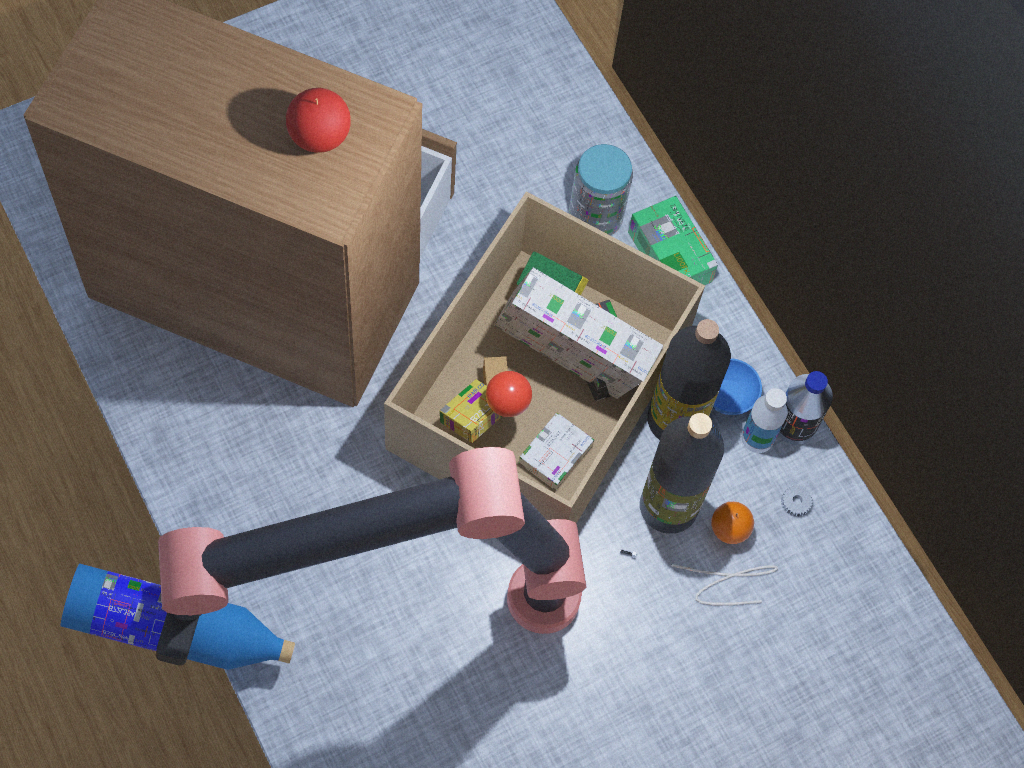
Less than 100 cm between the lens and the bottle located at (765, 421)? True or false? false
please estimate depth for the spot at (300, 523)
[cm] 218 cm
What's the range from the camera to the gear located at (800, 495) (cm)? 266 cm
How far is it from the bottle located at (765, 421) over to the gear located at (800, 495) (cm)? 14 cm
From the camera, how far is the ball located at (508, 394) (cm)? 256 cm
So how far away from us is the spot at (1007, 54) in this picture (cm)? 244 cm
